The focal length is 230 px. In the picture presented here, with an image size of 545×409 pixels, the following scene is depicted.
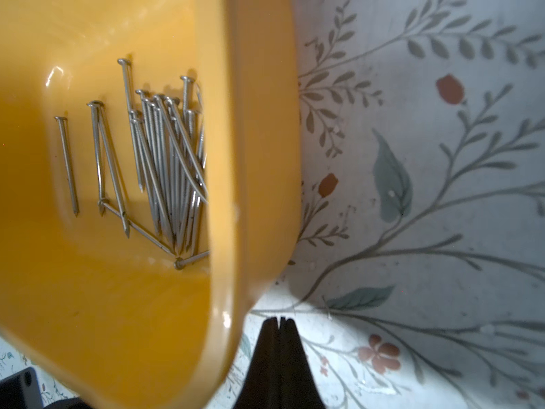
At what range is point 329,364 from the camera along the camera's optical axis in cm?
10.7

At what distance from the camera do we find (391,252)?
0.291 feet

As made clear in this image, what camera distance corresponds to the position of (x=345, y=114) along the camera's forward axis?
9.1cm

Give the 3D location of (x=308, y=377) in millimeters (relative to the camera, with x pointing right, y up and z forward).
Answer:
(10, -45, 64)

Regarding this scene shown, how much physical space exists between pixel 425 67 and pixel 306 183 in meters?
0.058

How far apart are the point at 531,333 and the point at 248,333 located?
115 millimetres

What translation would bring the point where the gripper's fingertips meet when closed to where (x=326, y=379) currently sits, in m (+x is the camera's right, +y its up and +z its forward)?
(0.021, -0.028, 0.013)

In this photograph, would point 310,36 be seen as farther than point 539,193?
Yes

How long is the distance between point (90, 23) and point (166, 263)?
5.79 inches

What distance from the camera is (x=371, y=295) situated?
94 millimetres

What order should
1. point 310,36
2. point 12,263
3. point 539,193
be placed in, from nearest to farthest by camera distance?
point 539,193, point 310,36, point 12,263

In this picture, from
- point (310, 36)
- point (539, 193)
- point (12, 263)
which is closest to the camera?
point (539, 193)

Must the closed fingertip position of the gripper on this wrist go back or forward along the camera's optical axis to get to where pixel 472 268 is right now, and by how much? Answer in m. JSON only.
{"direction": "back", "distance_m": 0.019}

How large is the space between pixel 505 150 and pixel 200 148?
0.412ft

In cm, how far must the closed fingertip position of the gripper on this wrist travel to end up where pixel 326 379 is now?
3.7

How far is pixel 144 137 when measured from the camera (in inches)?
5.61

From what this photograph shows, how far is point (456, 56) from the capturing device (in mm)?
72

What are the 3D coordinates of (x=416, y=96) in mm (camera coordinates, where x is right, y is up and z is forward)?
(51, 36, 79)

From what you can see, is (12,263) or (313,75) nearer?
(313,75)

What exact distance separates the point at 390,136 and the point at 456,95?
0.023m

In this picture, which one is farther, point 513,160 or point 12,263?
point 12,263

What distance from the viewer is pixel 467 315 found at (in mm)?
79

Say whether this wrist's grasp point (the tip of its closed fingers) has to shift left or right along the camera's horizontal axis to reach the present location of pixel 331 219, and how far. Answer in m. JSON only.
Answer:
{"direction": "right", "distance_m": 0.021}

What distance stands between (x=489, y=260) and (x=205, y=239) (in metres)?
0.124

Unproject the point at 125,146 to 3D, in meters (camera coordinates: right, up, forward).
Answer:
(-0.097, 0.036, 0.156)

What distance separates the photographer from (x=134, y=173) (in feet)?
0.508

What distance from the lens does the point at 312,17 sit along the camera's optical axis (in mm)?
93
